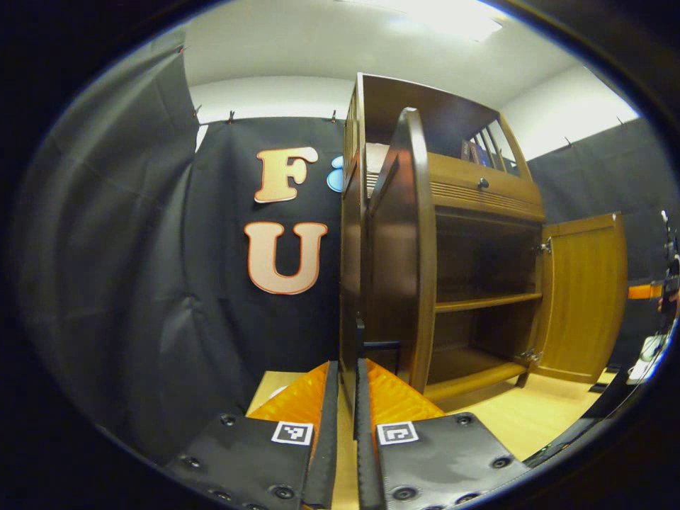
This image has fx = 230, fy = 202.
The image puts the surface at (421, 297) at a depth of 126 mm.
For the surface at (407, 98) versus the surface at (205, 254), closer to the camera is the surface at (407, 98).
The range from the camera to the surface at (472, 331) is 803 mm.
Measured from the camera, the surface at (445, 338) is 798 mm away.
The surface at (249, 275) is at a depth of 875 mm.
The surface at (221, 365) is at a depth of 792 mm.
